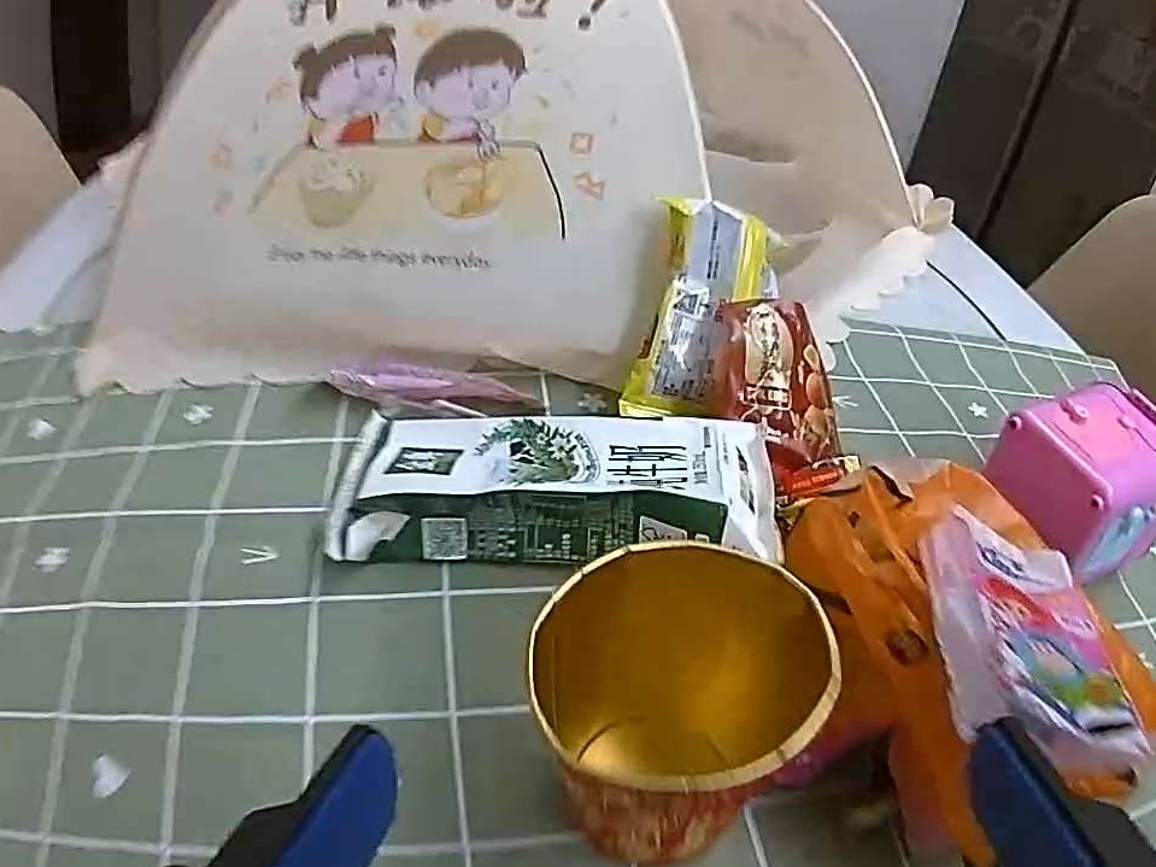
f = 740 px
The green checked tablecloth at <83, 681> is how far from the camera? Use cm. About 19.9 centimeters.
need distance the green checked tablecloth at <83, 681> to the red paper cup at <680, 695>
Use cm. About 21.8 centimeters.
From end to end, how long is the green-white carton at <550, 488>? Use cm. About 16.7 centimeters.
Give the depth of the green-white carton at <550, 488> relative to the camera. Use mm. About 258 millimeters.
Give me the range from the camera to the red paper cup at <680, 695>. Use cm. About 22.5 centimeters.
